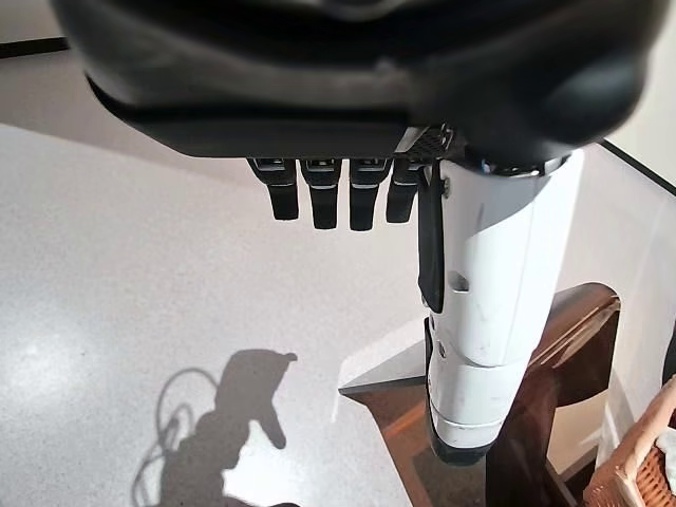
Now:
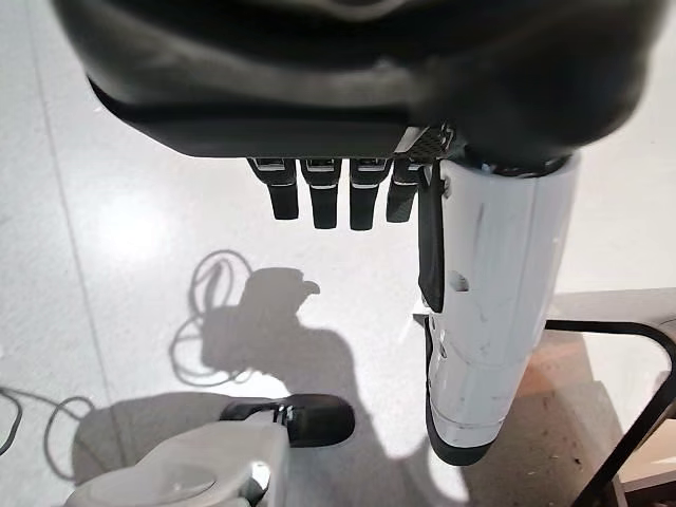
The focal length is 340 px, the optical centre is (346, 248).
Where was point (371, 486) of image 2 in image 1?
out of view
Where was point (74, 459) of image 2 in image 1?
out of view
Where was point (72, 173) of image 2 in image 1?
out of view
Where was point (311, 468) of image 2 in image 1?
out of view
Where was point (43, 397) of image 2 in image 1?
out of view
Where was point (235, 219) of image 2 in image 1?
[145, 355]
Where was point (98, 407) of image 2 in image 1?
out of view
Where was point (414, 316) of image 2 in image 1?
[340, 391]
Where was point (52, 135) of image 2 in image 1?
out of view
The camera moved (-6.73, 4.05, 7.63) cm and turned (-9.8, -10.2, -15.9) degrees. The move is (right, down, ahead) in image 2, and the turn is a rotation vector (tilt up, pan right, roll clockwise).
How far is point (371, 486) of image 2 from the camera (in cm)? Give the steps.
In image 1: out of view, so can't triangulate
Depth: about 46.6 cm
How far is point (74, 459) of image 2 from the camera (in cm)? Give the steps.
In image 1: out of view, so can't triangulate
Depth: about 41.1 cm
